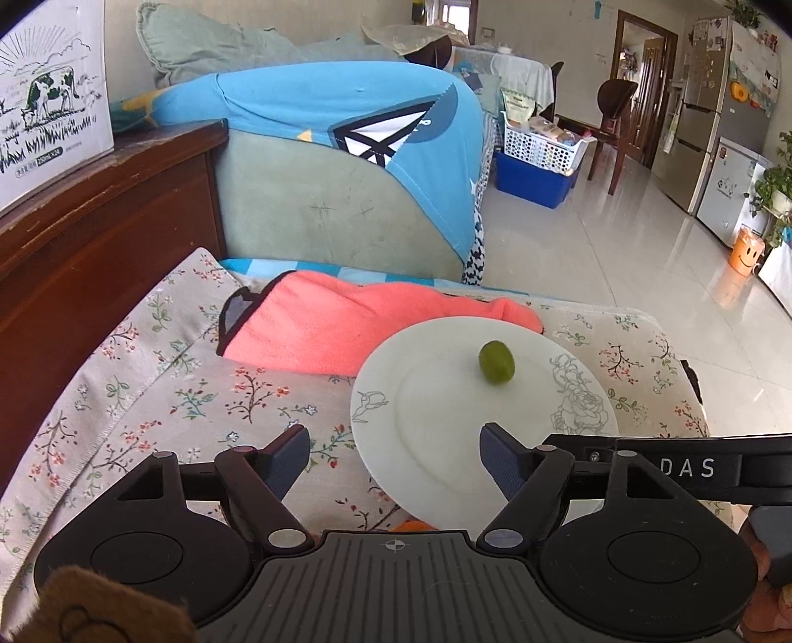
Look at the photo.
Answer right or left: where is the pink towel at x=312, y=322 relative to the green fruit at x=496, y=360 in the photo? left
Check this for me: is the green fruit at x=496, y=360 narrower than 40 mm? Write 1 for yes and 0 for no. 1
Relative to the floral cloth at x=202, y=405, which way is the white plate at x=424, y=400 in the photo: right or left? right
